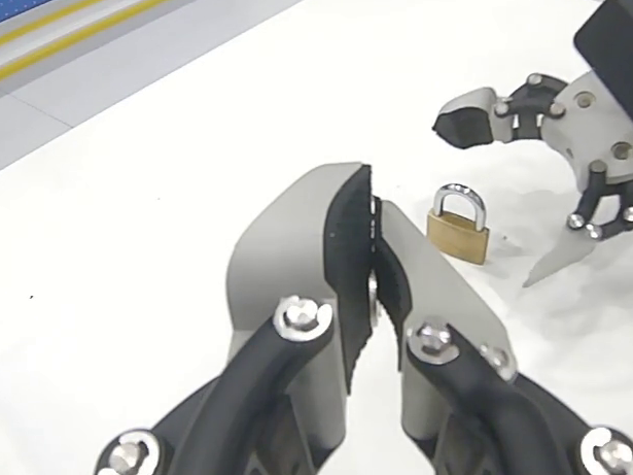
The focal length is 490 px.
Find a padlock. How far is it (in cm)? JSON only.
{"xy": [461, 237], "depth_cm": 34.5}
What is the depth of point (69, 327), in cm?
32.7
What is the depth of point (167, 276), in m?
0.355
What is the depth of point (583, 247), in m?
0.290
